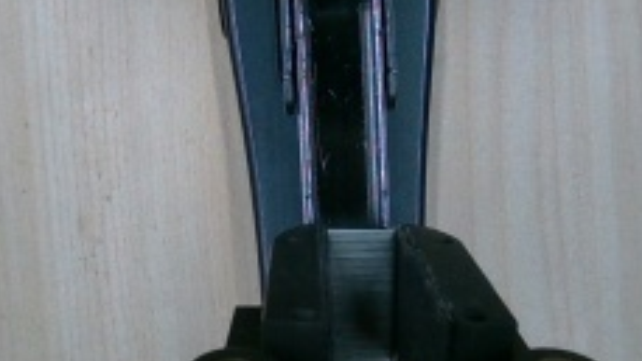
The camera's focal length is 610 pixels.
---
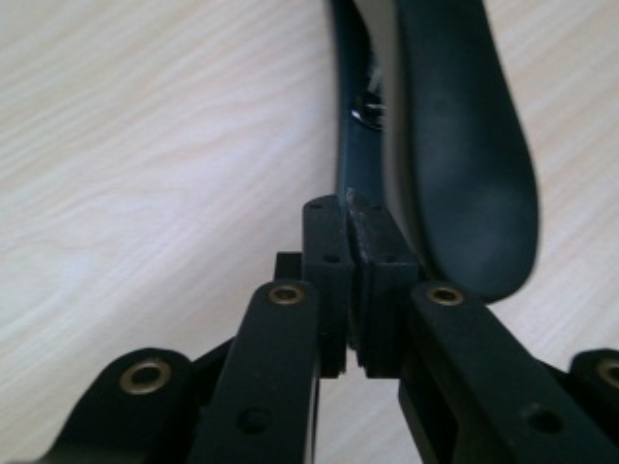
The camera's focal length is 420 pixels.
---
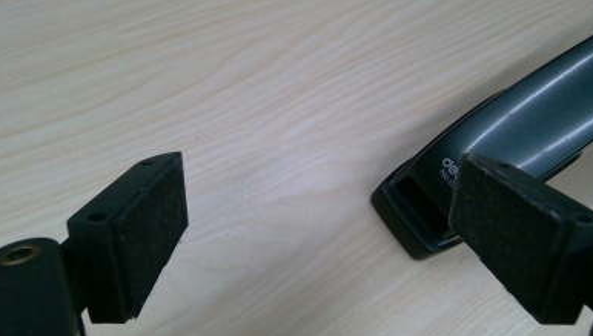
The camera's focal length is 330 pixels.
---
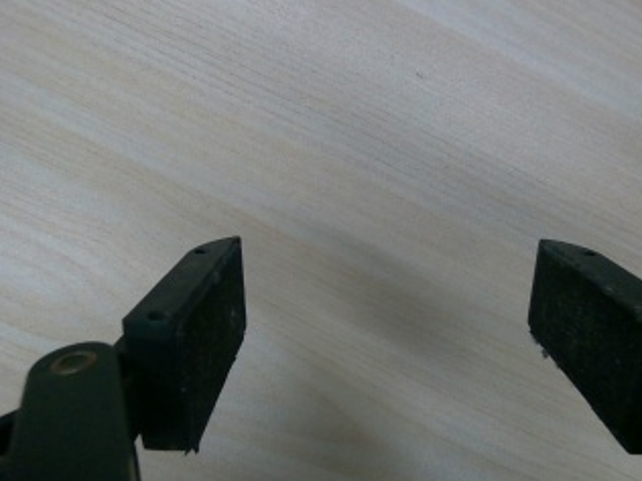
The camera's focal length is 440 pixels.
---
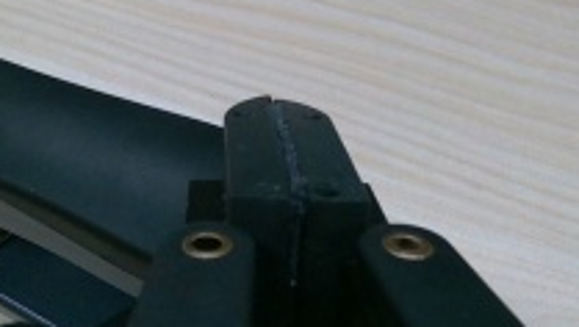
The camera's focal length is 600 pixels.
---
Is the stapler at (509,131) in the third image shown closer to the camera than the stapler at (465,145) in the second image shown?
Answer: No
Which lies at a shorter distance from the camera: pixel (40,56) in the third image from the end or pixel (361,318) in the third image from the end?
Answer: Pixel (361,318) in the third image from the end
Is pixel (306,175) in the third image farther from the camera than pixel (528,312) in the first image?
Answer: Yes
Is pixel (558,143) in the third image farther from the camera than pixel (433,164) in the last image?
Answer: No
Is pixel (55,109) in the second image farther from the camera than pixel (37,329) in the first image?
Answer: Yes
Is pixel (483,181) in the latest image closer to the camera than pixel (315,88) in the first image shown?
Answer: No
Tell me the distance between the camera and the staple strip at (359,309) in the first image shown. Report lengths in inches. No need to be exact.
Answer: ~4 in
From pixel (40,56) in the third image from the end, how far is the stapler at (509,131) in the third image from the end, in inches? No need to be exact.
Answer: ~11 in
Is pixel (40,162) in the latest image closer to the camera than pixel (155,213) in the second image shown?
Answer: Yes
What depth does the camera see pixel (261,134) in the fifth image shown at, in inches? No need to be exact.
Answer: ~4 in
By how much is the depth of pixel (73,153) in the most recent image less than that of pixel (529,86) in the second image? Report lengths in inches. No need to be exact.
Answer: 4 in
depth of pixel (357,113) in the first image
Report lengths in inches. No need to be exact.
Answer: ~5 in
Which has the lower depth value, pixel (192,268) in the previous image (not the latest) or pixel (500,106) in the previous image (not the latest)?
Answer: Pixel (192,268) in the previous image (not the latest)
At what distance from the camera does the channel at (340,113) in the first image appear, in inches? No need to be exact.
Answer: ~5 in
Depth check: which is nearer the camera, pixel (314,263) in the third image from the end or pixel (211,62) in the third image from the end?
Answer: Pixel (314,263) in the third image from the end
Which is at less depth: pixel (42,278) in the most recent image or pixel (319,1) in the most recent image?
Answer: Pixel (42,278) in the most recent image
